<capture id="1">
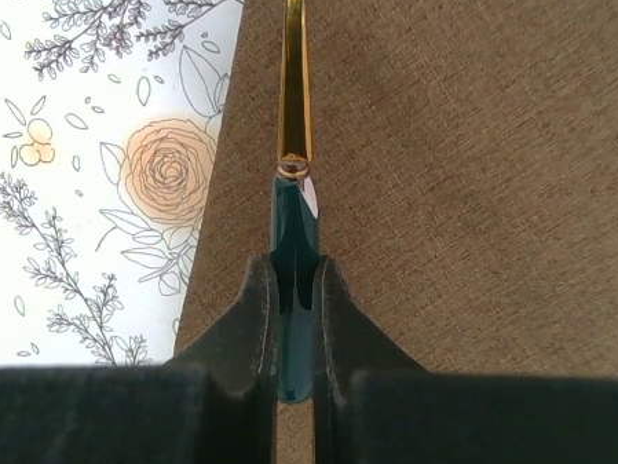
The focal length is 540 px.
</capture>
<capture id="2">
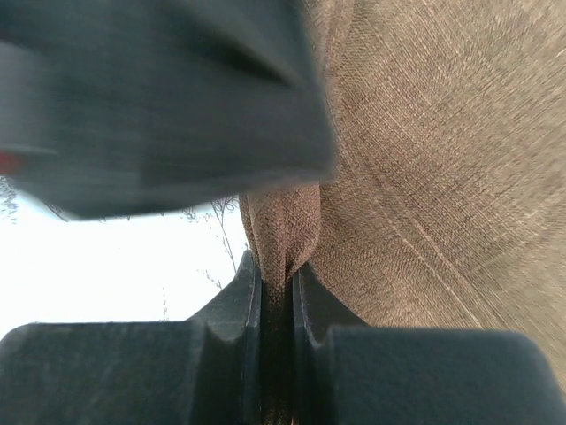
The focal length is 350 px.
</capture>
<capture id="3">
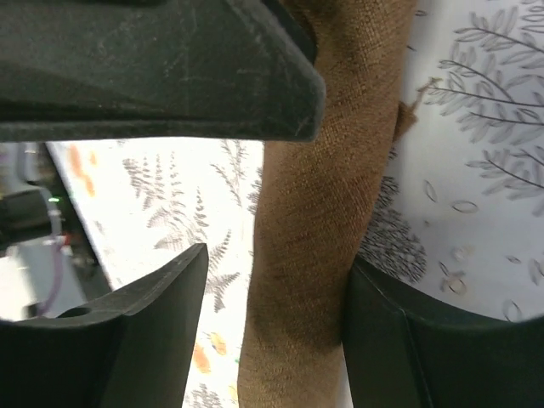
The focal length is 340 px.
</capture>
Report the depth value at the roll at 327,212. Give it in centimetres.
11 centimeters.
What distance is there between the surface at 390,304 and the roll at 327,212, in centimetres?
4 centimeters.
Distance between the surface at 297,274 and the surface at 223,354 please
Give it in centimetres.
16 centimeters.
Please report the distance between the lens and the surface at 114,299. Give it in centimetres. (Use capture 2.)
18 centimeters.
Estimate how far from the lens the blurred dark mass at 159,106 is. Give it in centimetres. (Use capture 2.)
5 centimeters.
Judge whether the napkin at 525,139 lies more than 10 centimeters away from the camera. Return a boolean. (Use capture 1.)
True
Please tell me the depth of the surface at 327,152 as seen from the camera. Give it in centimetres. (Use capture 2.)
9 centimeters.
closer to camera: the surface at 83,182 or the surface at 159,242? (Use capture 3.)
The surface at 159,242.
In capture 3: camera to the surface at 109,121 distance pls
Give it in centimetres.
6 centimeters.
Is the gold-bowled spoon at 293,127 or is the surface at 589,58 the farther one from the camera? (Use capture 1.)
The surface at 589,58.
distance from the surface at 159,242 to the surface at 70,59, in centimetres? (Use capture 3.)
23 centimeters.
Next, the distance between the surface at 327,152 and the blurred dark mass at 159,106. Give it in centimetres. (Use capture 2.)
5 centimeters.
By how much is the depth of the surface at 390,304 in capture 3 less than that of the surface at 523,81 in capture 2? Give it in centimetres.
5 centimeters.
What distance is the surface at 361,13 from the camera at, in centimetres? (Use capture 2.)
14 centimeters.
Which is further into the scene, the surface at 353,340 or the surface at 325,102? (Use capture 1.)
The surface at 325,102.
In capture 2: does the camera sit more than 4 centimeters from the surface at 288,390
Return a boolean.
True
